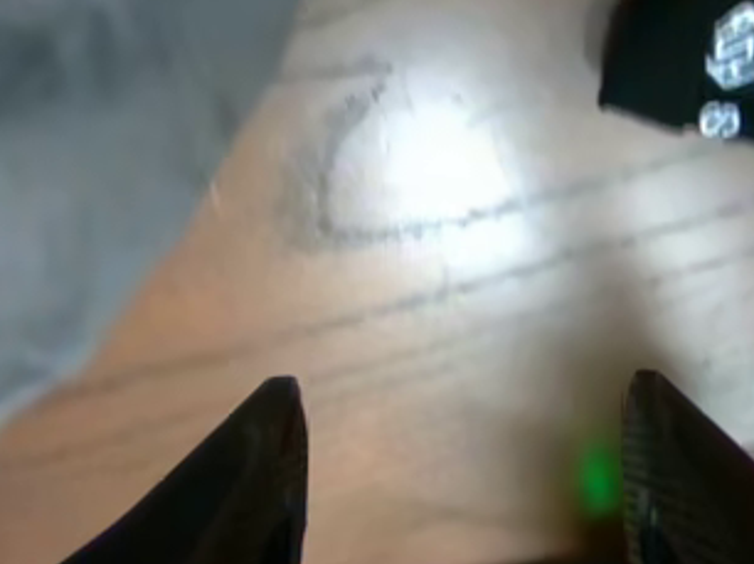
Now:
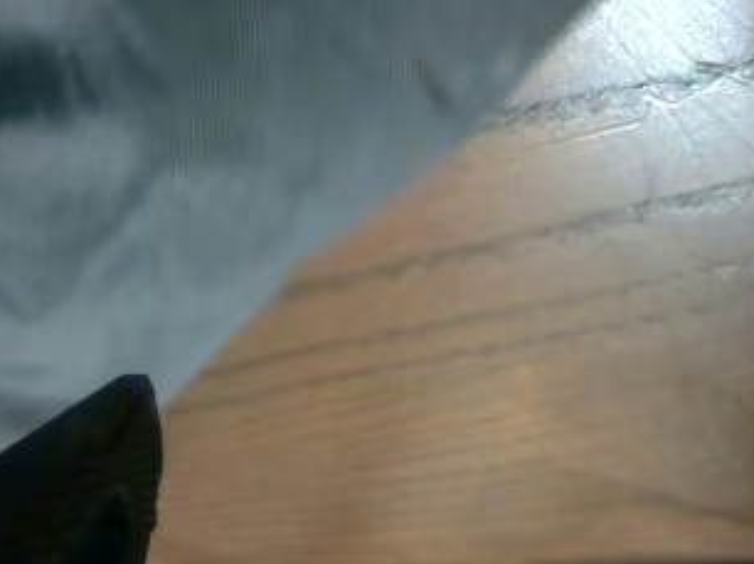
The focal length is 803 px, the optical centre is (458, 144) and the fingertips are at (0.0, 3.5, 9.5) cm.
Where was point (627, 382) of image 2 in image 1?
[431, 418]
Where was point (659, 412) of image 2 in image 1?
[451, 441]
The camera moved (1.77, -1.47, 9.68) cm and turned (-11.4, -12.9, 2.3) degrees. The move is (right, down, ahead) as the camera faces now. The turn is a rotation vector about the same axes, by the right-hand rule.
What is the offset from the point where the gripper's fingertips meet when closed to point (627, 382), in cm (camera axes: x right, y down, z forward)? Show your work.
Match in image 1: (431, 418)
Lens distortion: small
Without the rotation = (431, 418) rotated by (11.4, 12.9, -2.3) degrees = (619, 249)
Shift in y = 249 - 382 = -133 px
Pixels from centre = 249 - 144 = 105 px
Depth = (focal length · move down - pixels from centre · move ahead) / shift = (803 · (-1.47) - 105 · 9.68) / (-133) = (-1180.41 - 1016.4) / (-133) = -2196.81 / (-133) = 16.5 cm
Right of the camera = (x - centre x) · depth / focal length = (627 - 458) · 16.5 / 803 = 3.5 cm
Down from the camera = (y - centre y) · depth / focal length = (382 - 144) · 16.5 / 803 = 4.9 cm
Offset = (right, down, depth) - fingertips = (3.5, 4.9, 16.5) - (0.0, 3.5, 9.5) = (3.5, 1.4, 7.0) cm
Between the fingers? no
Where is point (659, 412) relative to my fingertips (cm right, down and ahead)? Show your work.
Match in image 1: (451, 441)
Lens distortion: small
Without the rotation = (451, 441) rotated by (11.4, 12.9, -2.3) degrees = (639, 271)
Shift in y = 271 - 412 = -141 px
Pixels from centre = 271 - 144 = 127 px
Depth = (focal length · move down - pixels from centre · move ahead) / shift = (803 · (-1.47) - 127 · 9.68) / (-141) = (-1180.41 - 1229.36) / (-141) = -2409.77 / (-141) = 17.1 cm
Right of the camera = (x - centre x) · depth / focal length = (659 - 458) · 17.1 / 803 = 4.3 cm
Down from the camera = (y - centre y) · depth / focal length = (412 - 144) · 17.1 / 803 = 5.7 cm
Offset = (right, down, depth) - fingertips = (4.3, 5.7, 17.1) - (0.0, 3.5, 9.5) = (4.3, 2.2, 7.6) cm
Between the fingers? no
